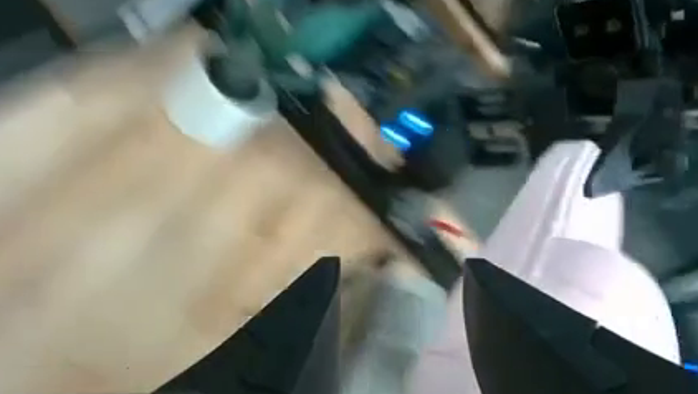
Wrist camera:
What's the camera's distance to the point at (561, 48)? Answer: About 31.0 centimeters from the camera.
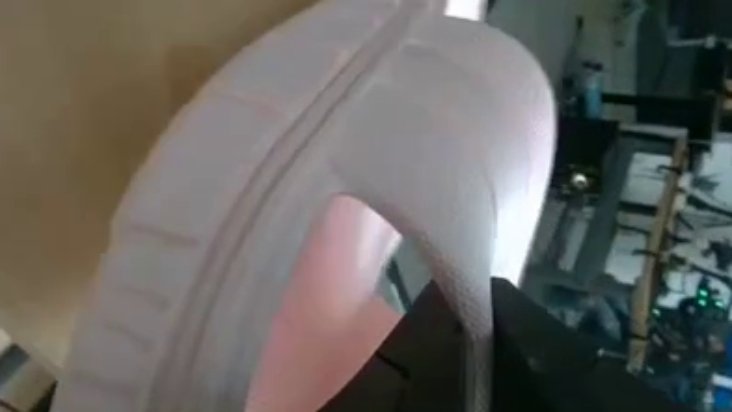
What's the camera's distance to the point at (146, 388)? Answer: About 8.8 centimeters from the camera.
